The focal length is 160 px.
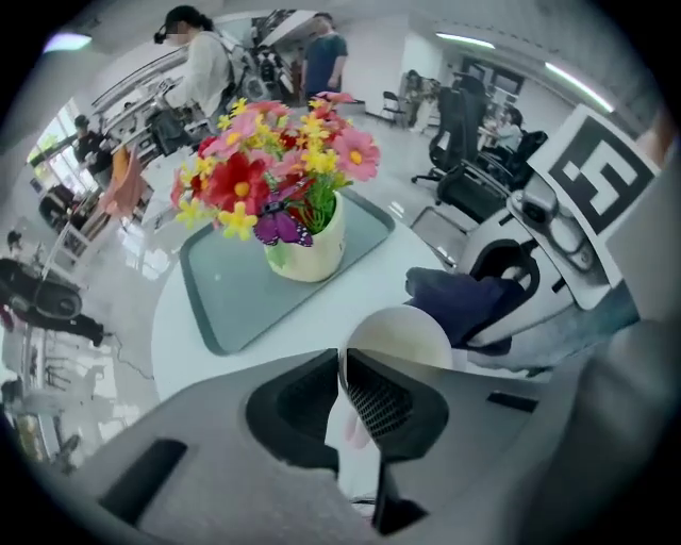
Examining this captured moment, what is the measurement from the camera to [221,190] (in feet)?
0.205

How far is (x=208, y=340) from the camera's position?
0.160 meters

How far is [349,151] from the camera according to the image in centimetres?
7.7

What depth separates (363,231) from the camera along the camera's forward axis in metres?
0.263

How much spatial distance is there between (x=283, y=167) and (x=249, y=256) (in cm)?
17.5

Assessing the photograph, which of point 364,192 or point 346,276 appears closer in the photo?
point 346,276

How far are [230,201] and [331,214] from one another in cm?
11.7

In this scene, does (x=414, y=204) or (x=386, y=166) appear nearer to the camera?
(x=414, y=204)

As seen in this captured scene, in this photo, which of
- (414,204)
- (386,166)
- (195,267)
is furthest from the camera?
(386,166)

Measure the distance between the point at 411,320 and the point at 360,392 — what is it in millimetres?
68

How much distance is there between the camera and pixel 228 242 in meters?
0.242

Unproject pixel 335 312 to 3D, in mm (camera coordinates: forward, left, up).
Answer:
(199, 6, -52)

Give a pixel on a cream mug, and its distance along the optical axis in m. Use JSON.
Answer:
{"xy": [400, 339], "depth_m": 0.126}

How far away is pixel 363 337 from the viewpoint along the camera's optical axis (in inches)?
4.77

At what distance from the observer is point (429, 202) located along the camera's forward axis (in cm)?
141.1

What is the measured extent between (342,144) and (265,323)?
7.77 inches

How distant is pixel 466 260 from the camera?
13.3cm

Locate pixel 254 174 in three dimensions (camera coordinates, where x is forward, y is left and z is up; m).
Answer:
(0.063, 0.039, 0.045)
